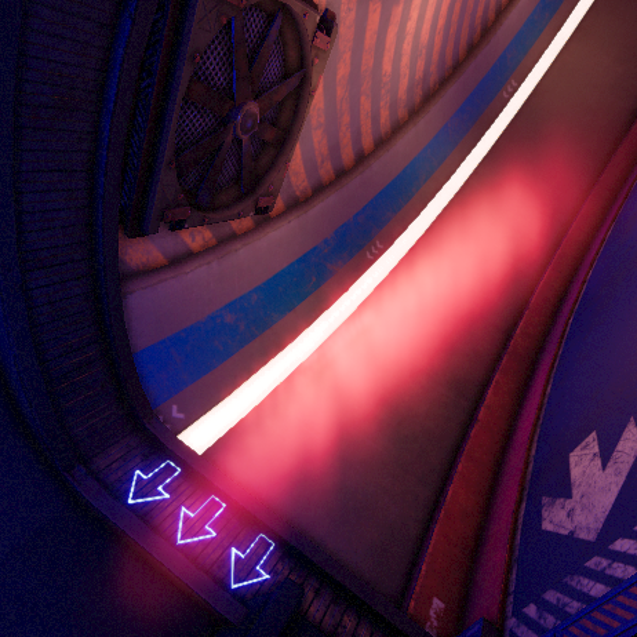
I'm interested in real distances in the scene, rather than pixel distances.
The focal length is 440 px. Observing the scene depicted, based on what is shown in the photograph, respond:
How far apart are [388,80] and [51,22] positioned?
15809 millimetres

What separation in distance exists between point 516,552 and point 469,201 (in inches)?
785

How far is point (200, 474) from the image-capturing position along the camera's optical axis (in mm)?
10438

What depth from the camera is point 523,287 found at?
73.4ft

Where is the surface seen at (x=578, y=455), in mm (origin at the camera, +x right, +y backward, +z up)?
(6196, -10144, -3286)

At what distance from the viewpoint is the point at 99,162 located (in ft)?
28.9

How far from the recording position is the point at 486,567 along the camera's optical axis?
10.5 meters

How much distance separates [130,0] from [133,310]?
6371 millimetres

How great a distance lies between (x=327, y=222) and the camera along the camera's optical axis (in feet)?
62.2

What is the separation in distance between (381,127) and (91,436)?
18343 mm

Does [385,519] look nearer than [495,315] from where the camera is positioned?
Yes

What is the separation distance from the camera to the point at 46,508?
8643mm

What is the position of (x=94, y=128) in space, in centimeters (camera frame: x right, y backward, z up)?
(-413, -851, 347)

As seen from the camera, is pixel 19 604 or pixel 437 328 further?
pixel 437 328

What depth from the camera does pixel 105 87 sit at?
27.0ft

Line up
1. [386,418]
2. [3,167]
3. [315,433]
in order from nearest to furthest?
1. [3,167]
2. [315,433]
3. [386,418]

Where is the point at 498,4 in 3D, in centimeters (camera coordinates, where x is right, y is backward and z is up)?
(1048, -2638, 1807)

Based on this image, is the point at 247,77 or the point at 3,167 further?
the point at 247,77

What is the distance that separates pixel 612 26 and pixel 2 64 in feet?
119

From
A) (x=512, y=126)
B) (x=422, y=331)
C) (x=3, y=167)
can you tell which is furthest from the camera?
(x=512, y=126)

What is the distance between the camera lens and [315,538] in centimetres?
1099

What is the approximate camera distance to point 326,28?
12.1 meters

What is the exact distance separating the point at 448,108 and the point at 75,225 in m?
22.7
